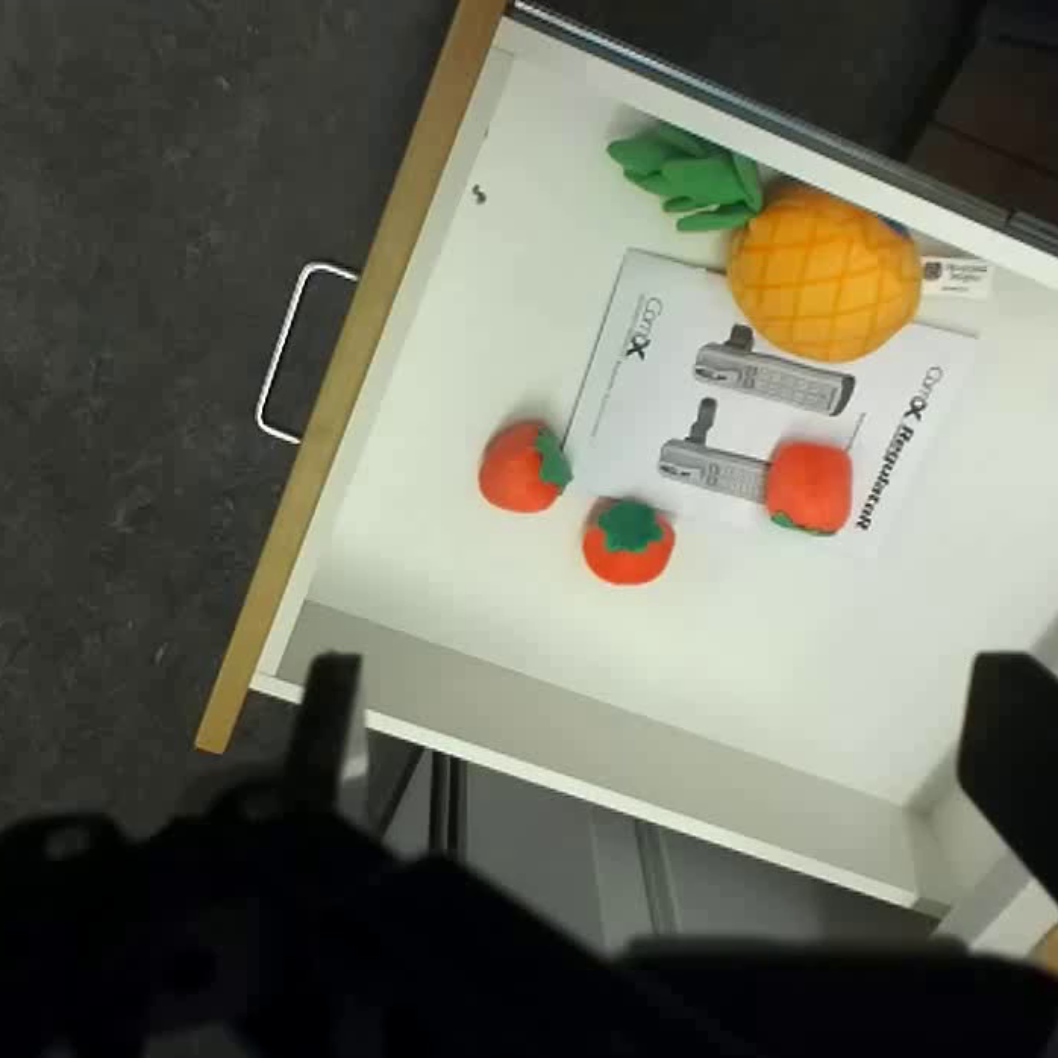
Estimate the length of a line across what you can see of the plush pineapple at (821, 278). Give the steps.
Actual size ≈ 9.6 cm
Opposite edges: (734, 238), (909, 319)
Size in pixels = √((909 − 734)² + (319 − 238)²) = 193 px
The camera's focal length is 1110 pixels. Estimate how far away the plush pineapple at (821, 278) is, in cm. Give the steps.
Distance = focal length × actual size ÷ size in pixels = 1110 × 9.6 ÷ 193 = 55.2 cm
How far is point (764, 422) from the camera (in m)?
0.660
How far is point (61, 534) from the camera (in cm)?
159.6
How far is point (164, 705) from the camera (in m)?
1.748
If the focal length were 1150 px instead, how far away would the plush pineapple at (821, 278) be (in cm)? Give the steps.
Distance = focal length × actual size ÷ size in pixels = 1150 × 9.6 ÷ 193 = 57.2 cm
